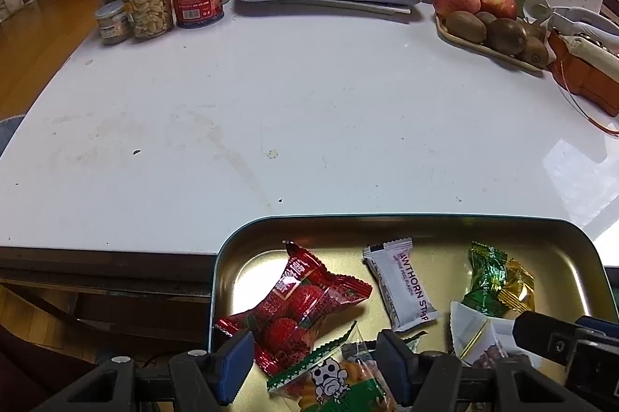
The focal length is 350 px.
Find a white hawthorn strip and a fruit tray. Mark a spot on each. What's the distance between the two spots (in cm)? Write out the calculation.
White hawthorn strip: at (403, 285), depth ≈ 23.0 cm
Fruit tray: at (488, 25), depth ≈ 39.9 cm
Difference across the image ≈ 41.9 cm
Depth difference = 39.9 − 23.0 = 16.9 cm
Straight-line distance = √(difference across the image² + depth difference²) = √(41.9² + 16.9²) = 45.2 cm
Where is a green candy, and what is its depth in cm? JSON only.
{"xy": [485, 285], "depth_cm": 23.3}
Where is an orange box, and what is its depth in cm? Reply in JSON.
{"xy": [591, 72], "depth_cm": 37.8}
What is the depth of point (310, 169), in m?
0.296
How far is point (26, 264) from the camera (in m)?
0.265
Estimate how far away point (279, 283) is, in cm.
19.9
